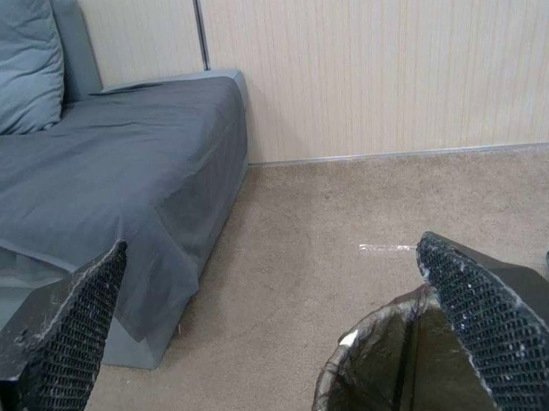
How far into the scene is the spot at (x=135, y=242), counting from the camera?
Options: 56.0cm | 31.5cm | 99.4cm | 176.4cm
56.0cm
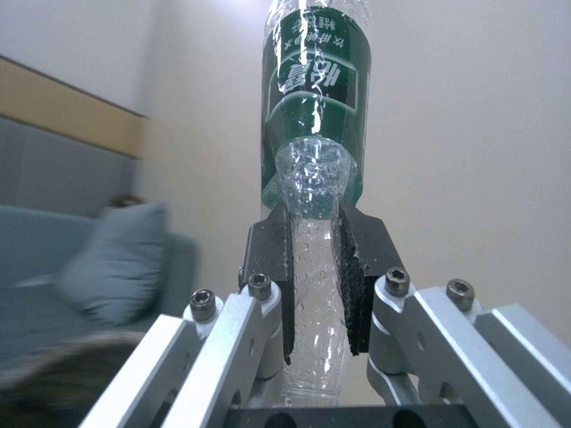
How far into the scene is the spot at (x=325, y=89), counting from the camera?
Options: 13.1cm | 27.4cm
13.1cm
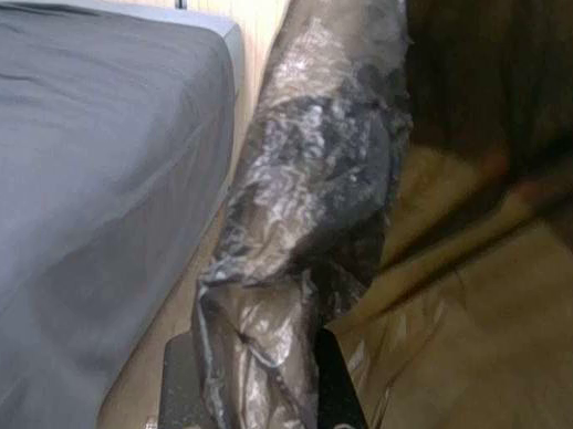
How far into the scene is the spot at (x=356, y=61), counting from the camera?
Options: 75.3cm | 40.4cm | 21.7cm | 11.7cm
11.7cm
